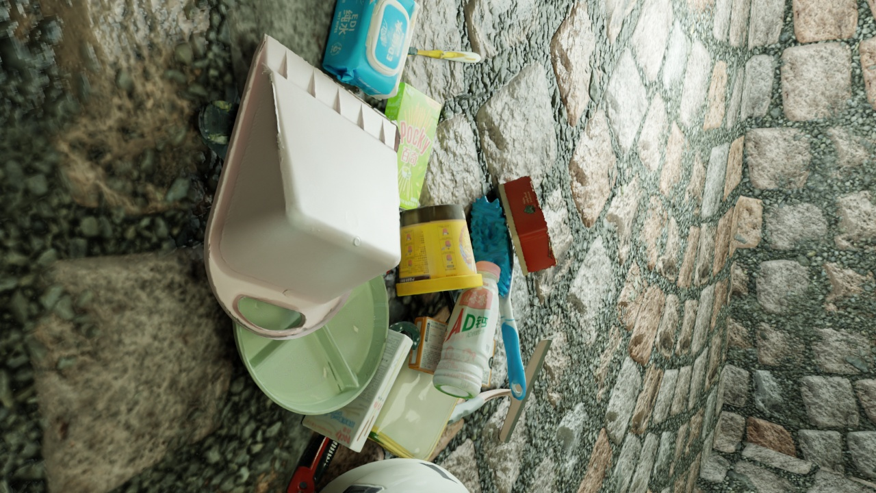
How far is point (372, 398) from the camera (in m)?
0.80
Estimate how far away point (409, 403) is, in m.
0.89
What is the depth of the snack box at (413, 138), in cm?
84.9
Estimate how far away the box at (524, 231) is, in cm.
103.0
